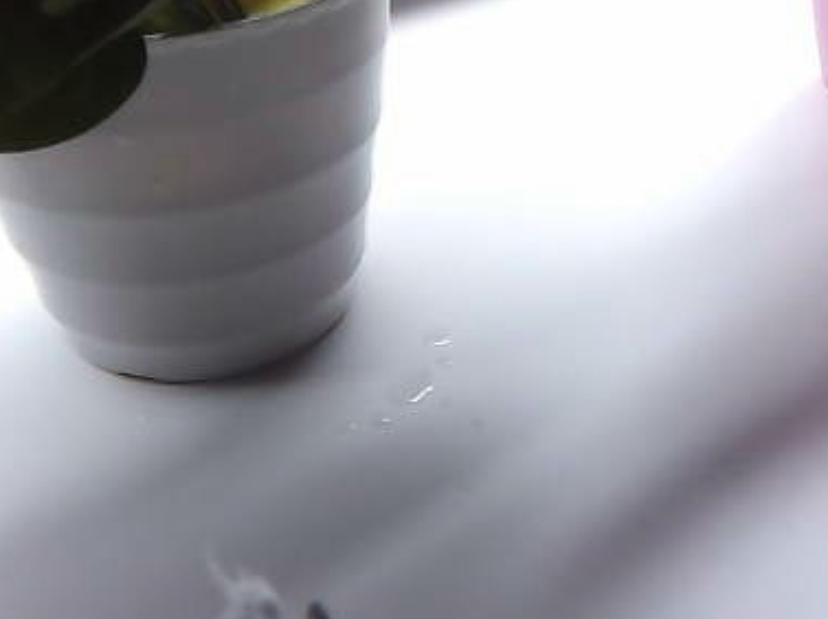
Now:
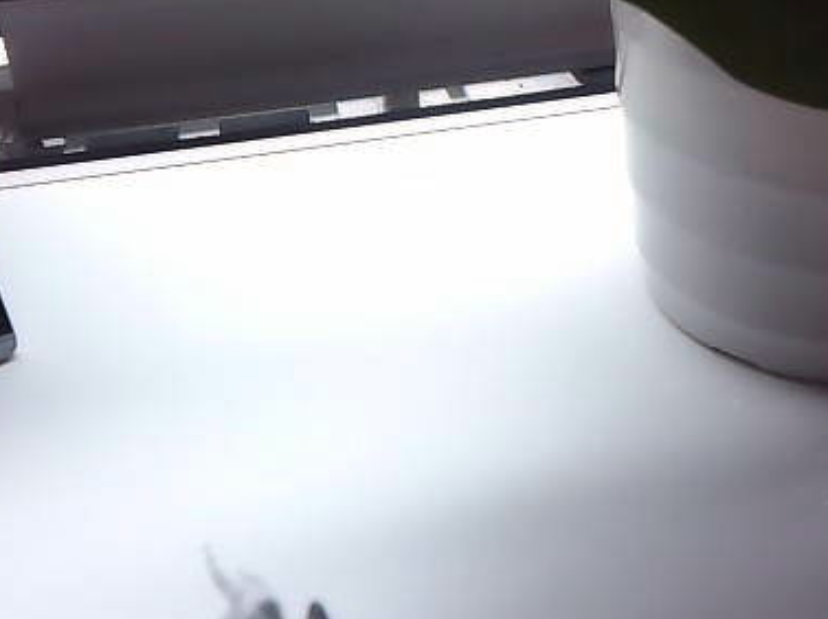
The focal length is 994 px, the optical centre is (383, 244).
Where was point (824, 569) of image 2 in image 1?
[206, 553]
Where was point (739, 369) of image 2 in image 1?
[145, 387]
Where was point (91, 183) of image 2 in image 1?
out of view
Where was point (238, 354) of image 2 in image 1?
out of view
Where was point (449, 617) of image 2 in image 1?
out of view
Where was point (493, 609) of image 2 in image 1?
out of view
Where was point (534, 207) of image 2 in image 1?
out of view
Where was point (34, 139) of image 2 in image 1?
out of view
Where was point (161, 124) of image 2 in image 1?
out of view
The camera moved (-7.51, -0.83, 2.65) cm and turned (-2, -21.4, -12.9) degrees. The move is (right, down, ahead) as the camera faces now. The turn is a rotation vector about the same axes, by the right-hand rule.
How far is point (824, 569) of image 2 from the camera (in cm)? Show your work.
Same point in image 1: (206, 553)
Lens distortion: small
With the camera's turn undone = (206, 553) rotated by (2, 21.4, 12.9) degrees = (518, 508)
Parallax in x = 518 - 824 = -306 px
Pixels from centre = 518 - 383 = 135 px
Depth = (focal length · move right - pixels from centre · move ahead) / parallax = (994 · (-7.51) - 135 · 2.65) / (-306) = (-7464.94 - 357.75) / (-306) = -7822.69 / (-306) = 25.6 cm
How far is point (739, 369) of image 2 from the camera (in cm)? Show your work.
Same point in image 1: (145, 387)
Lens distortion: small
With the camera's turn undone = (145, 387) rotated by (2, 21.4, 12.9) degrees = (497, 335)
Parallax in x = 497 - 739 = -242 px
Pixels from centre = 497 - 383 = 114 px
Depth = (focal length · move right - pixels from centre · move ahead) / parallax = (994 · (-7.51) - 114 · 2.65) / (-242) = (-7464.94 - 302.1) / (-242) = -7767.04 / (-242) = 32.1 cm
